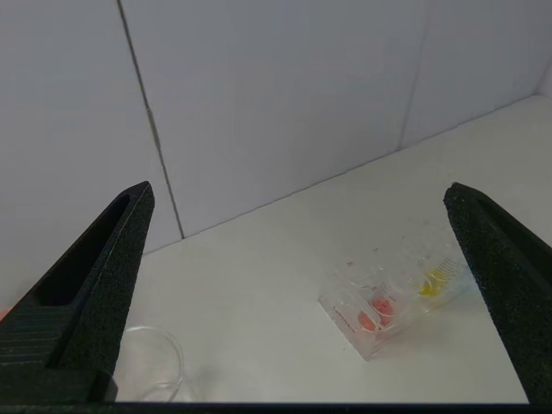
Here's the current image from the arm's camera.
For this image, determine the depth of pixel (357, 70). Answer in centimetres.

about 49.6 centimetres

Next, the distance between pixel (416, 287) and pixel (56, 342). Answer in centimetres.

about 36.6 centimetres

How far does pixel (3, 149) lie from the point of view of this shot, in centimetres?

about 32.6 centimetres

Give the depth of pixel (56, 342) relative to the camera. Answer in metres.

about 0.065 metres

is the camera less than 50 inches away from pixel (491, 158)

yes

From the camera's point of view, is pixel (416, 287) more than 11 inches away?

yes

